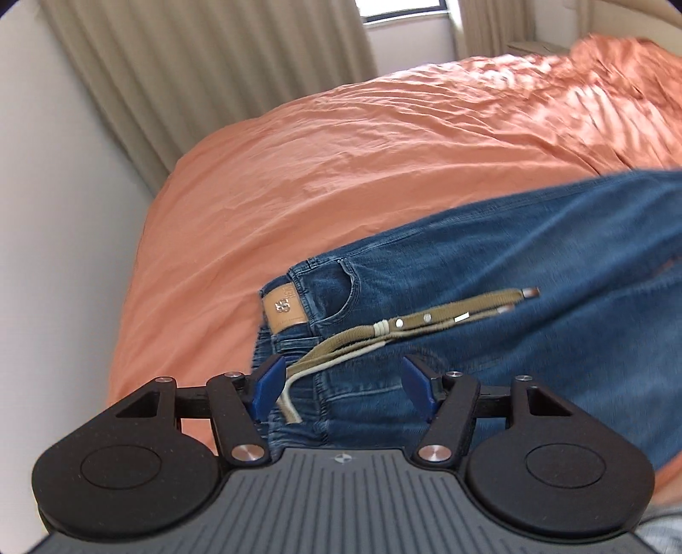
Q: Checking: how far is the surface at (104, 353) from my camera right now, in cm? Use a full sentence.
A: Looking through the camera, the surface at (104, 353) is about 83.3 centimetres away.
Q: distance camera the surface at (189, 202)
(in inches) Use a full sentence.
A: The surface at (189, 202) lies at roughly 26.9 inches from the camera.
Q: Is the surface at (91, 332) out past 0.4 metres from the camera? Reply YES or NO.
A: YES
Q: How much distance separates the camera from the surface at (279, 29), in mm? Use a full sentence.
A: The depth of the surface at (279, 29) is 1134 millimetres.
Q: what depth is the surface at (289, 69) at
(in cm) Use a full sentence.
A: The surface at (289, 69) is at a depth of 131.5 centimetres.
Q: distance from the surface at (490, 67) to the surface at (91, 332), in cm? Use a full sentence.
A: The distance separating the surface at (490, 67) and the surface at (91, 332) is roughly 163.4 centimetres.
